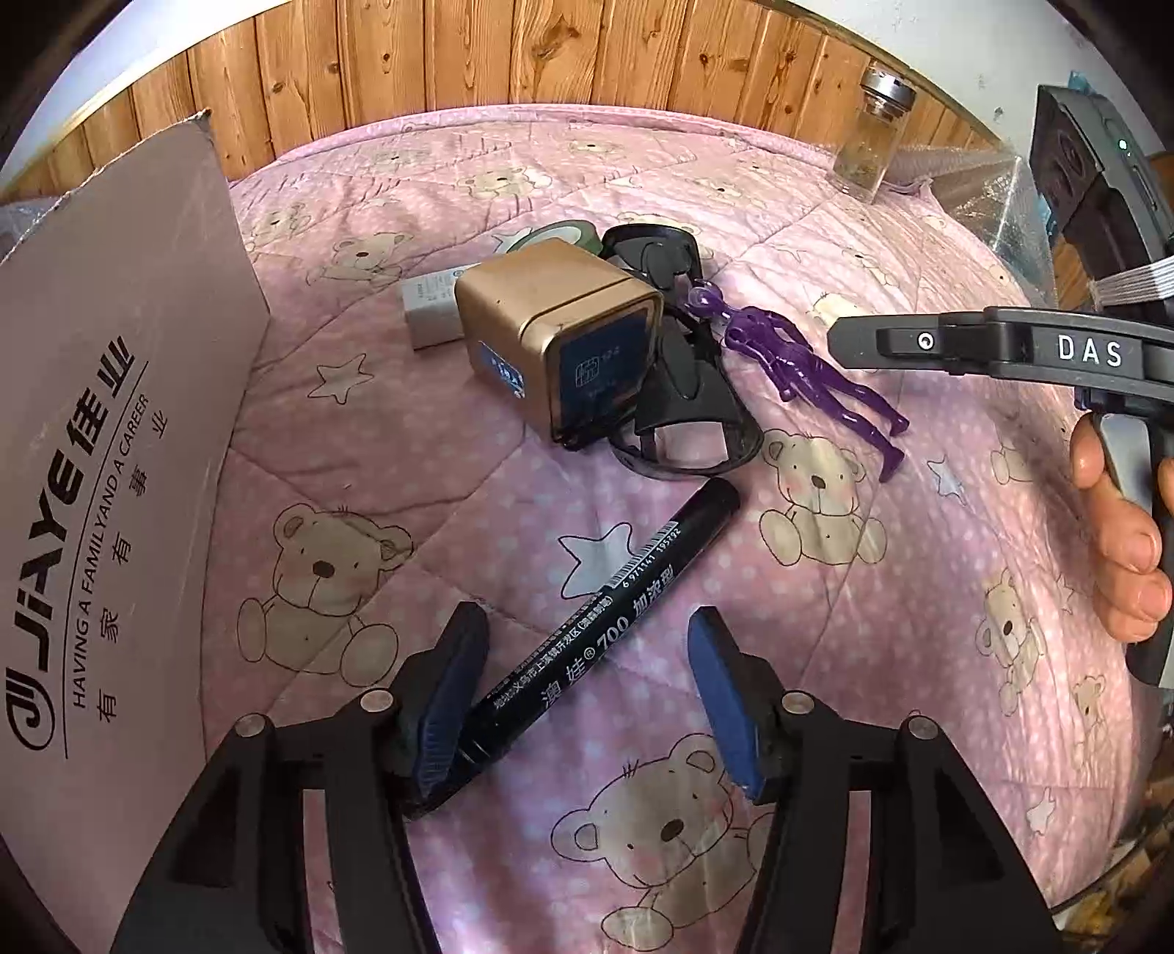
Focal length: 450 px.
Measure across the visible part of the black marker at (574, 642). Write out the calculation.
True span ~ 1.4 cm
Opposite edges: (558, 627), (595, 663)
Span in pixels = sqrt((595 - 558)**2 + (663 - 627)**2) = 52 px
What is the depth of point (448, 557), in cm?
13.0
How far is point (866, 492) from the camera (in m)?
0.159
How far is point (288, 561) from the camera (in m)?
0.123
